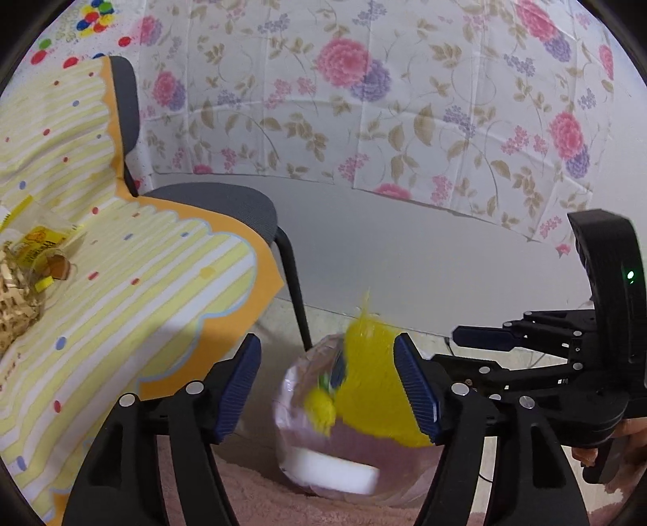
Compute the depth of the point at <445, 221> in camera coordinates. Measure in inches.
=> About 19.7 in
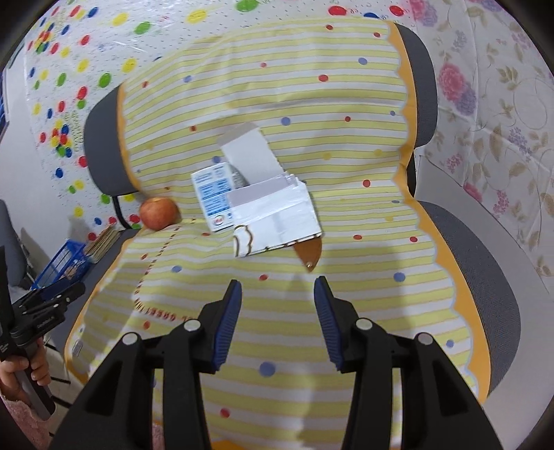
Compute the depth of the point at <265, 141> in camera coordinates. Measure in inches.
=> About 12.8 in
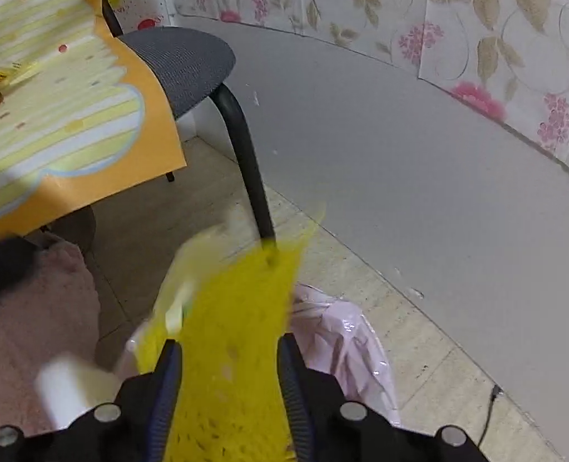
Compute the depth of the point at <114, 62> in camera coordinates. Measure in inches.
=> About 11.7 in
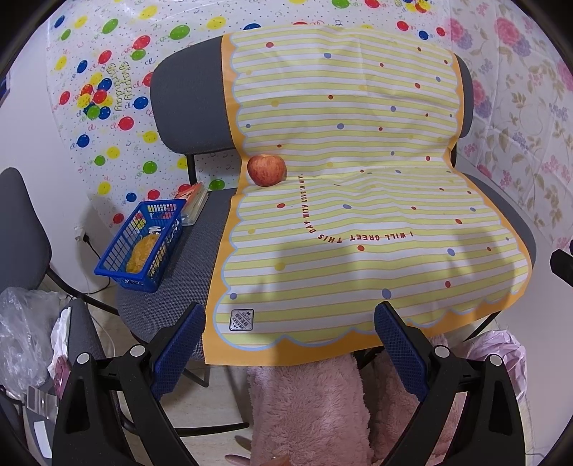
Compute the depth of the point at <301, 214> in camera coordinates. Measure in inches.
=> About 14.4 in
